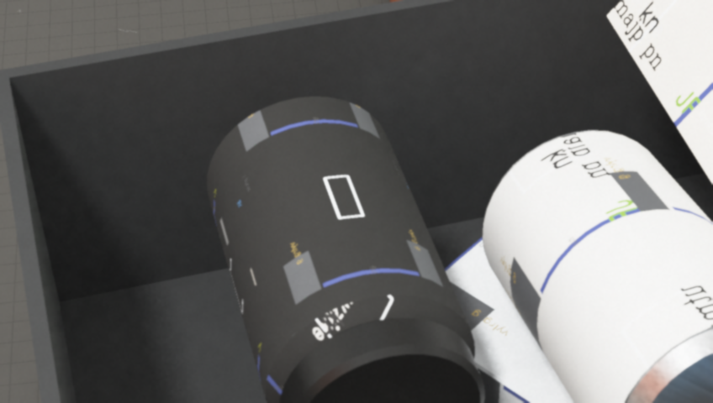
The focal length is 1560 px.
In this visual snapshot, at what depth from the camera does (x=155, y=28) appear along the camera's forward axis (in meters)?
0.77

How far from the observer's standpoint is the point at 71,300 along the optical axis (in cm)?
63.0

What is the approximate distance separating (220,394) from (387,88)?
133mm

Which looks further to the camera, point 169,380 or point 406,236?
point 169,380

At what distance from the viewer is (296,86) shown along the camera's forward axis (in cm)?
58.6

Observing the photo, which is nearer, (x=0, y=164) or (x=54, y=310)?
(x=54, y=310)

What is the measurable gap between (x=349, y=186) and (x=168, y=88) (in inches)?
4.14

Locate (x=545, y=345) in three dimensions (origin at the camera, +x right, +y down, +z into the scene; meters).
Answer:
(0.057, 0.044, 0.470)

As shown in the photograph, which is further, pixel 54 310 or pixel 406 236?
pixel 54 310

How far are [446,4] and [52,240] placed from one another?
17.8 cm

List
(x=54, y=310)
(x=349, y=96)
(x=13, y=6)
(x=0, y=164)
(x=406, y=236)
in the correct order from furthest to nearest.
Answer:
(x=13, y=6)
(x=0, y=164)
(x=349, y=96)
(x=54, y=310)
(x=406, y=236)

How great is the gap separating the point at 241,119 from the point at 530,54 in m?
0.12

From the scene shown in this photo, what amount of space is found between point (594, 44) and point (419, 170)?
0.09m

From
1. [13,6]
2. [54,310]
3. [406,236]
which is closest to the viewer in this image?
[406,236]

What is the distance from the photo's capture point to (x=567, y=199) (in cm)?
47.9

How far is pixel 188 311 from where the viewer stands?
62.5cm

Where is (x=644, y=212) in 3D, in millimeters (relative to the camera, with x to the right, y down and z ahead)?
(85, 3, 461)

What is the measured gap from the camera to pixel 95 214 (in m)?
0.60

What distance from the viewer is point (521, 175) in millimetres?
501

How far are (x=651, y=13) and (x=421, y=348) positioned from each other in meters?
0.17

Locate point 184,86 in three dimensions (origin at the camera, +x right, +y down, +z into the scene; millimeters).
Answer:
(-63, -42, 572)

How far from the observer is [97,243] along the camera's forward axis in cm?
61.4

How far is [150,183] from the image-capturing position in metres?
0.60
